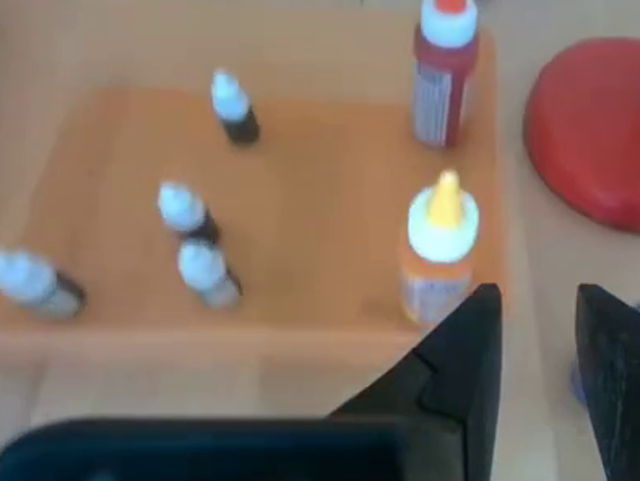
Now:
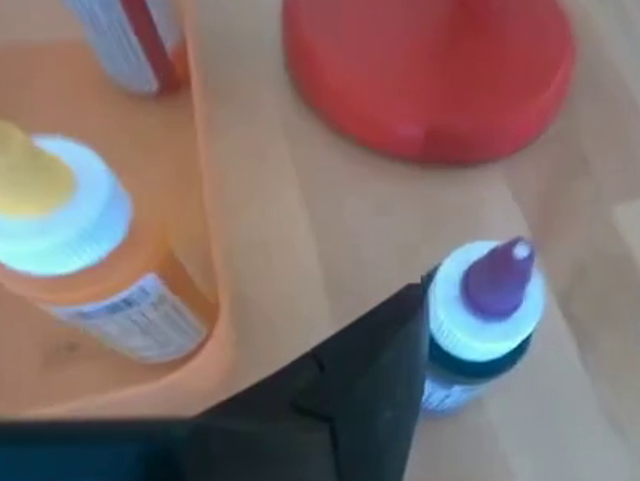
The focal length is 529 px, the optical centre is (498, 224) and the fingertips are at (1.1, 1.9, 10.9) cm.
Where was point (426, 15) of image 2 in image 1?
[635, 118]
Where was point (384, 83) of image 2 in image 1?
[597, 165]
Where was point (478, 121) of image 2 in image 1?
out of view
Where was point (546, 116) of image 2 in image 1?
out of view
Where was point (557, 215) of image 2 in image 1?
out of view
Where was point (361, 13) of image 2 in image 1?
[588, 112]
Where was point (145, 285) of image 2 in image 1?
[464, 280]
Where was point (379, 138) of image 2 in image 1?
[585, 204]
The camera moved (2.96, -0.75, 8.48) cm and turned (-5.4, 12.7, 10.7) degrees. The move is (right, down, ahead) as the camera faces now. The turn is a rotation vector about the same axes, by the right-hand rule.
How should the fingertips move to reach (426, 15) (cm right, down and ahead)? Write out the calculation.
Same point in image 1: (635, 118)
Lens distortion: small
Without the rotation = (635, 118) rotated by (5.4, -12.7, -10.7) degrees = (491, 56)
Shift in x = 491 − 426 = 65 px
Pixels from centre = 491 − 498 = -7 px
Depth = (focal length × move right − pixels from centre × move ahead) ÷ shift = (529 × 2.96 − (-7) × 8.48) ÷ 65 = (1565.84 − (-59.36)) ÷ 65 = 1625.2 ÷ 65 = 25.0 cm
Right of the camera = (x − centre x) × depth ÷ focal length = (426 − 498) × 25.0 ÷ 529 = -3.4 cm
Down from the camera = (y − centre y) × depth ÷ focal length = (15 − 224) × 25.0 ÷ 529 = -9.9 cm
From the fingertips = (right, down, depth) − fingertips = (-3.4, -9.9, 25.0) − (1.1, 1.9, 10.9) = (-4.5, -11.8, 14.1) cm
Is that point where the fingertips would close? no
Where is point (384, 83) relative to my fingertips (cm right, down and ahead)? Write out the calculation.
Same point in image 1: (597, 165)
Lens distortion: small
Without the rotation = (597, 165) rotated by (5.4, -12.7, -10.7) degrees = (462, 109)
Shift in x = 462 − 384 = 78 px
Pixels from centre = 462 − 498 = -36 px
Depth = (focal length × move right − pixels from centre × move ahead) ÷ shift = (529 × 2.96 − (-36) × 8.48) ÷ 78 = (1565.84 − (-305.28)) ÷ 78 = 1871.12 ÷ 78 = 24.0 cm
Right of the camera = (x − centre x) × depth ÷ focal length = (384 − 498) × 24.0 ÷ 529 = -5.2 cm
Down from the camera = (y − centre y) × depth ÷ focal length = (83 − 224) × 24.0 ÷ 529 = -6.4 cm
From the fingertips = (right, down, depth) − fingertips = (-5.2, -6.4, 24.0) − (1.1, 1.9, 10.9) = (-6.3, -8.3, 13.1) cm
Is that point where the fingertips would close? no
